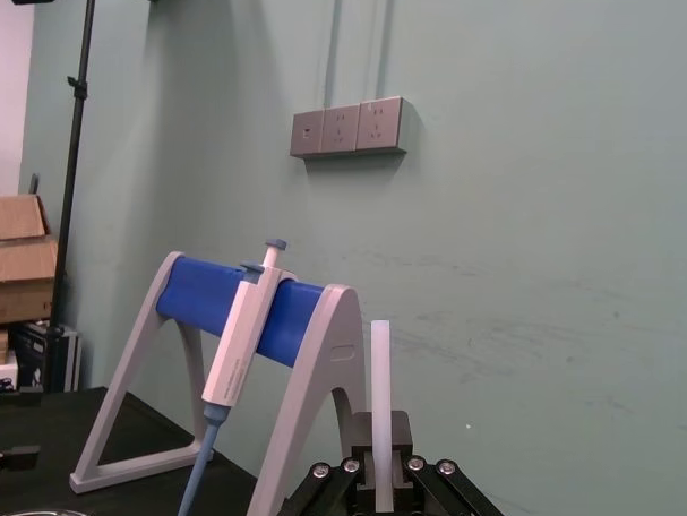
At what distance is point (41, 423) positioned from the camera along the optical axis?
0.625 metres

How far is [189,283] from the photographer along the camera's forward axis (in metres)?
0.490

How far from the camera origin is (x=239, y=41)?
1.108m

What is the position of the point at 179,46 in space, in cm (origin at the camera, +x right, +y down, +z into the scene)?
(-47.3, -60.9, 129.4)

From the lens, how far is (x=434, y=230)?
2.378 ft

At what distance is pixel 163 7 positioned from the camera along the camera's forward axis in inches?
54.22

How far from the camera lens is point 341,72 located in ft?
2.895

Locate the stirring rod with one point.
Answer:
[380, 375]

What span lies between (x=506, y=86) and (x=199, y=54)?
2.940 ft

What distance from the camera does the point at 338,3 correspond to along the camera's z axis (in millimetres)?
899

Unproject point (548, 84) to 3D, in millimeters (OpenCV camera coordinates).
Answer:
(292, -247, 627)

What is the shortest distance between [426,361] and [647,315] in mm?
317

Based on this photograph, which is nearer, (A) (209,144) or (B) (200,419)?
(B) (200,419)

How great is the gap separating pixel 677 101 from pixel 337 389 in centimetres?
53.4

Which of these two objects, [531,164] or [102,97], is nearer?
[531,164]

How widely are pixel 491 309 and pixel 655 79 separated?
36.1cm

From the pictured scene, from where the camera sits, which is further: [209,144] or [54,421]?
[209,144]

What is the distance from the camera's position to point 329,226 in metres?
0.871
